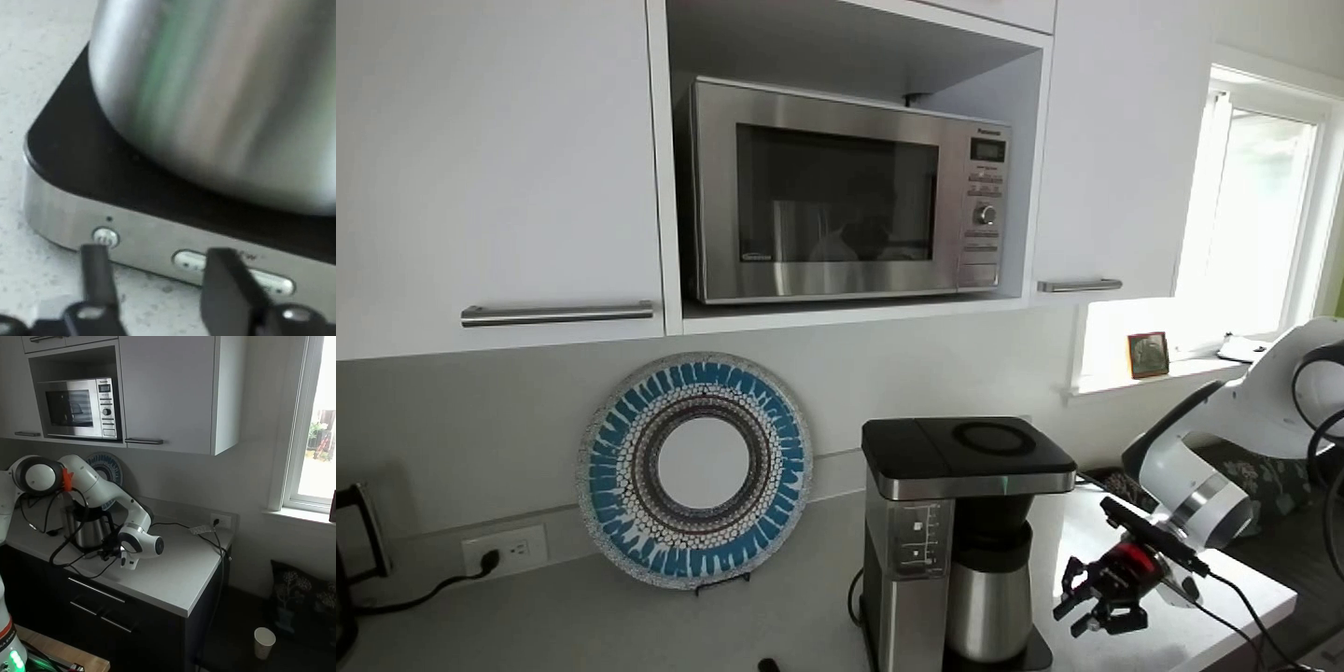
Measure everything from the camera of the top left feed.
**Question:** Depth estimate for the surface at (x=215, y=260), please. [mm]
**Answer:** about 165 mm

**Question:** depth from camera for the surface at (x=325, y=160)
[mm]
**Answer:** about 208 mm

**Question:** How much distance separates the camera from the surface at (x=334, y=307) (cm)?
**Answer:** about 21.8 cm

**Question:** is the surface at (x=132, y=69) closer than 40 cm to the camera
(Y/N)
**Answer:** Y

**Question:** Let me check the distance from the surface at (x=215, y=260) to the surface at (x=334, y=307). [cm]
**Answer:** about 7.2 cm

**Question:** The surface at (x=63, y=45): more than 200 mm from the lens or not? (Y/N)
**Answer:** Y

